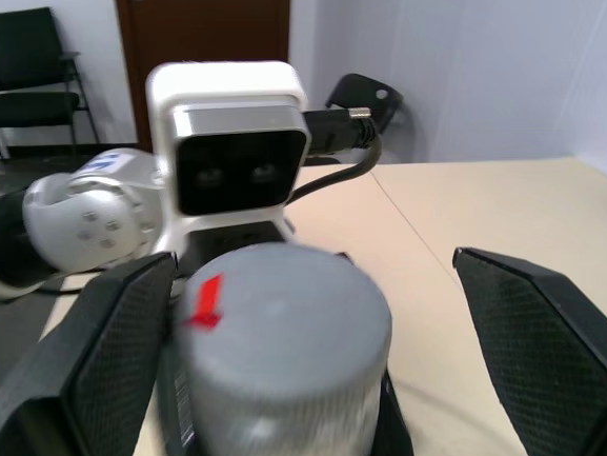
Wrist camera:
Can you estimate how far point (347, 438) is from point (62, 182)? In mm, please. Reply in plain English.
My estimate is 207 millimetres.
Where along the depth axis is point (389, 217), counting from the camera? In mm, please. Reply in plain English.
The camera is 547 millimetres from point (389, 217).
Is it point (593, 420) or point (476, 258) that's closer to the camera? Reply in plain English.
Looks like point (593, 420).
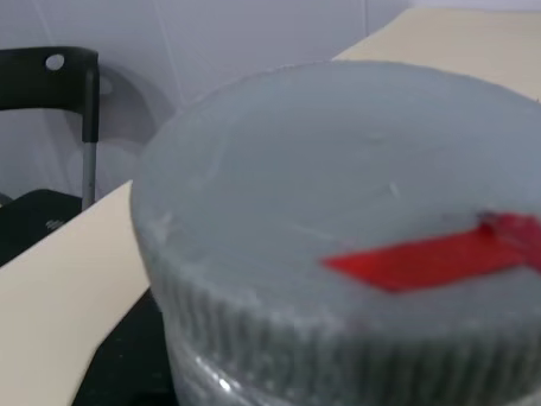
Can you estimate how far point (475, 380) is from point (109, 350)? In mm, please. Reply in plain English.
My estimate is 48 millimetres.
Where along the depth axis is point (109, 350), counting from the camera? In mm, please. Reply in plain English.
The camera is 65 millimetres from point (109, 350).
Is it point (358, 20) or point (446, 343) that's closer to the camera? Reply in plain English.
Looks like point (446, 343).
